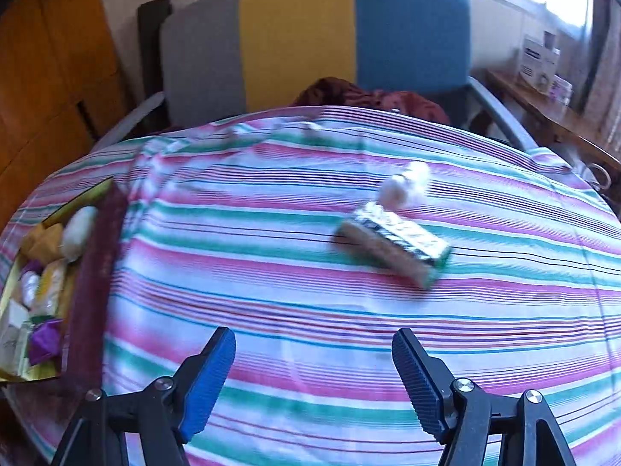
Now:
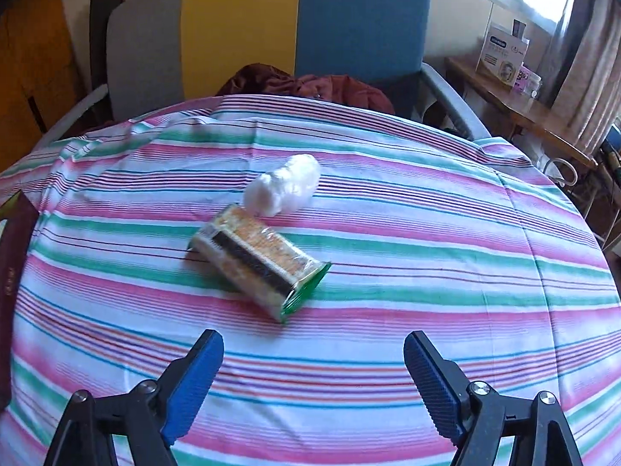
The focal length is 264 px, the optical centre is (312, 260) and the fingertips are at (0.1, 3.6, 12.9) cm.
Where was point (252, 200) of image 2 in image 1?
[388, 196]
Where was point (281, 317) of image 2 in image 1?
[426, 285]
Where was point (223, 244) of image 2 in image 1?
[373, 229]
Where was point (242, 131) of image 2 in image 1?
[350, 138]
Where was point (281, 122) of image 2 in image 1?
[381, 132]
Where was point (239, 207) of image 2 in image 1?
[375, 201]
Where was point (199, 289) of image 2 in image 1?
[351, 266]
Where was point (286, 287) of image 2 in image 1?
[429, 262]
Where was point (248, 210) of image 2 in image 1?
[384, 203]
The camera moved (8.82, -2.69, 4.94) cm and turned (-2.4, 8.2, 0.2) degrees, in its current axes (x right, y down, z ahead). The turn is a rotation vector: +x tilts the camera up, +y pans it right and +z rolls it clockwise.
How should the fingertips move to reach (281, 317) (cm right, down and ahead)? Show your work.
Match in image 1: (426, 285)
Lens distortion: too large to triangulate
Depth ≈ 17.3 cm
Right of the camera = (x - centre x) × depth / focal length = (281 - 312) × 17.3 / 264 = -2.0 cm
Down from the camera = (y - centre y) × depth / focal length = (317 - 260) × 17.3 / 264 = 3.7 cm
From the fingertips = (right, down, depth) - fingertips = (-2.0, 3.7, 17.3) - (0.1, 3.6, 12.9) = (-2.1, 0.1, 4.4) cm
Between the fingers? no
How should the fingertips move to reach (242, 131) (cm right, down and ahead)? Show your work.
Match in image 1: (350, 138)
Lens distortion: too large to triangulate
Depth ≈ 27.8 cm
Right of the camera ≈ -8.4 cm
Down from the camera ≈ -15.3 cm
From the fingertips = (right, down, depth) - fingertips = (-8.4, -15.3, 27.8) - (0.1, 3.6, 12.9) = (-8.5, -18.9, 14.9) cm
Between the fingers? no
